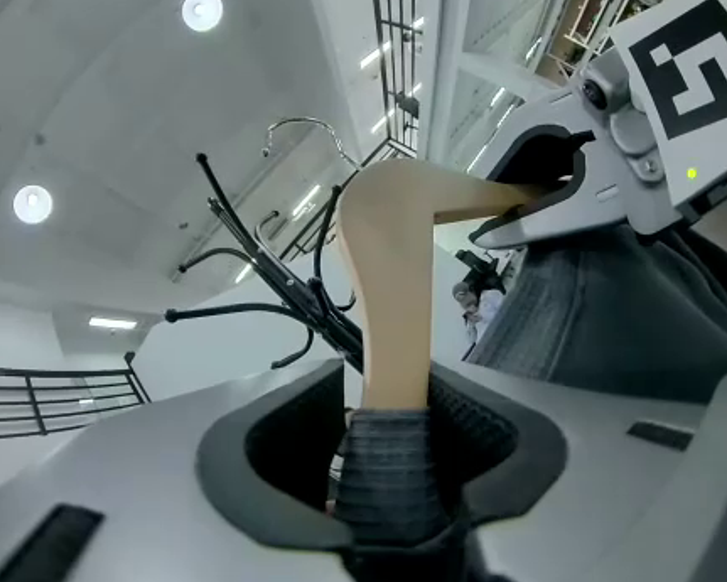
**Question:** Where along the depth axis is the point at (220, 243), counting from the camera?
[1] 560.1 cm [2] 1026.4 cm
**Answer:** 1

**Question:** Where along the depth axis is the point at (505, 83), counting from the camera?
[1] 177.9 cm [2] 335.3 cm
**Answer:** 1

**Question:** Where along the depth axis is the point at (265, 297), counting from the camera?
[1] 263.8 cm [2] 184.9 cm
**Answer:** 1

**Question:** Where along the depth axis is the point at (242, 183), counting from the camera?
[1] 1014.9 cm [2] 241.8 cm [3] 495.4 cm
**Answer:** 3

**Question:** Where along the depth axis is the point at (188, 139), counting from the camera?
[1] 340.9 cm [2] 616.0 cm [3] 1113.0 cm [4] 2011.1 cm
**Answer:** 1

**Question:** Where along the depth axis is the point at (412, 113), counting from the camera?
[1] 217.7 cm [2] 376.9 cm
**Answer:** 2

